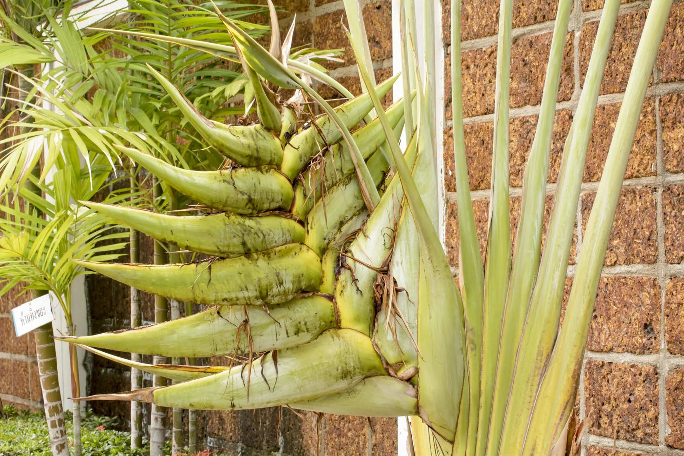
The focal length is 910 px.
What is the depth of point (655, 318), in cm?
131.3
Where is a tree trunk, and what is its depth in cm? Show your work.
Location: (135, 357)
Edge pixels: (131, 170), (137, 447)
Span in the image = sqrt((137 - 131)^2 + (447 - 170)^2) = 277 px
Actual span: about 67.2 cm
Depth = focal length * actual span / span in the image = 910 * 67.2 / 277 = 220.8 cm
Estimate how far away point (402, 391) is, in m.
0.937
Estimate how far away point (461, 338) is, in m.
0.947
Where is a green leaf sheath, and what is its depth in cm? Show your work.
Location: (290, 377)
Edge pixels: (89, 397), (376, 356)
Span in the image = sqrt((376 - 89)^2 + (397 - 356)^2) = 290 px
Actual span: about 29.6 cm
Depth = focal length * actual span / span in the image = 910 * 29.6 / 290 = 92.9 cm
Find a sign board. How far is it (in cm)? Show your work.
Location: (32, 314)
Edge pixels: (14, 328), (52, 297)
Span in the image = sqrt((52 - 14)^2 + (328 - 297)^2) = 49 px
Actual span: about 10.0 cm
Depth = focal length * actual span / span in the image = 910 * 10.0 / 49 = 185.7 cm
